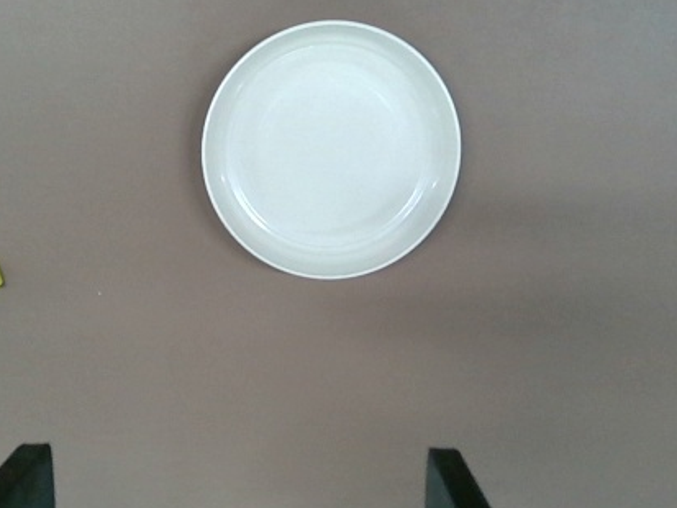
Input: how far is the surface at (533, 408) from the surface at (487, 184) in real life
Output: Straight line: 21.4 cm.
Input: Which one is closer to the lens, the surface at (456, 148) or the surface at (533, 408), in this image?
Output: The surface at (456, 148).
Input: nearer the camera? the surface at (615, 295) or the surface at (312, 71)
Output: It looks like the surface at (312, 71) is nearer.
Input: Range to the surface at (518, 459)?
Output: Looks like 60.6 cm.
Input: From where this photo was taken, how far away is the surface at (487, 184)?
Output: The camera is 52.7 cm from the surface at (487, 184).
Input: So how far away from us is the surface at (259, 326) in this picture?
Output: It's roughly 54.5 cm from the lens.
